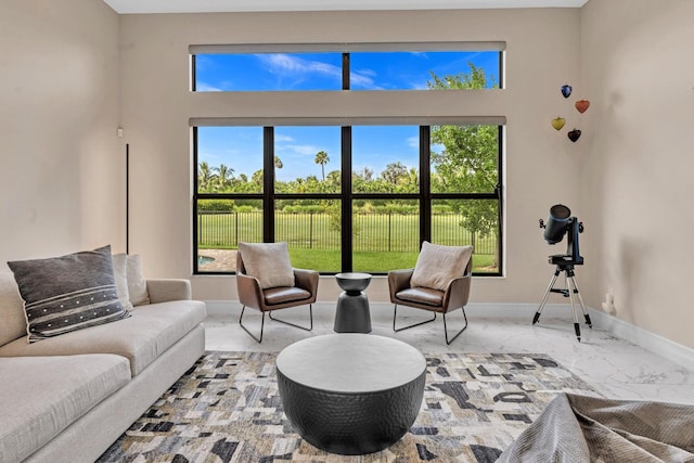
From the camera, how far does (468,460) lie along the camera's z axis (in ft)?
5.97

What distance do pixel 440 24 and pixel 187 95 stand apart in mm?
3140

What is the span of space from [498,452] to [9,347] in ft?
8.80

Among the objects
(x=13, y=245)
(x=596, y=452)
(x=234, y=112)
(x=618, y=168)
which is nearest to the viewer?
(x=596, y=452)

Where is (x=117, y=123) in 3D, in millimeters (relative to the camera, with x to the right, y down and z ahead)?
(-2747, -1299, 4484)

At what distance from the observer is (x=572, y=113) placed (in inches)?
172

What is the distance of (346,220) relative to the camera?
184 inches

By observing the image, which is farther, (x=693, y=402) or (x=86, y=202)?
(x=86, y=202)

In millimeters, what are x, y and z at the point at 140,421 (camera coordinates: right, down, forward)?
(-1193, 1096, 2162)

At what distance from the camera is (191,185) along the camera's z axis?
4594 mm

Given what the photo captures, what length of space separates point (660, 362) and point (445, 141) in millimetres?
3021

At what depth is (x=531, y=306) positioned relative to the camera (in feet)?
14.5

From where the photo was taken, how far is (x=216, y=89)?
463 centimetres

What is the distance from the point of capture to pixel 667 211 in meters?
3.20

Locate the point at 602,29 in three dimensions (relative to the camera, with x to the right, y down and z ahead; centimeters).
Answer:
(274, -216, 401)

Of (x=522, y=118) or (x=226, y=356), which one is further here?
(x=522, y=118)

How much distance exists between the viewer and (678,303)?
3125mm

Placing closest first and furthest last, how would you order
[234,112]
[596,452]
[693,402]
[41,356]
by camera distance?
[596,452], [41,356], [693,402], [234,112]

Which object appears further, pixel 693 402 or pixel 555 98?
pixel 555 98

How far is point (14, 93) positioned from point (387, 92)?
353cm

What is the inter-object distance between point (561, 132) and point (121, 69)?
5272mm

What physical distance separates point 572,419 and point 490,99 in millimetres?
4149

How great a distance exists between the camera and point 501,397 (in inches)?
96.0
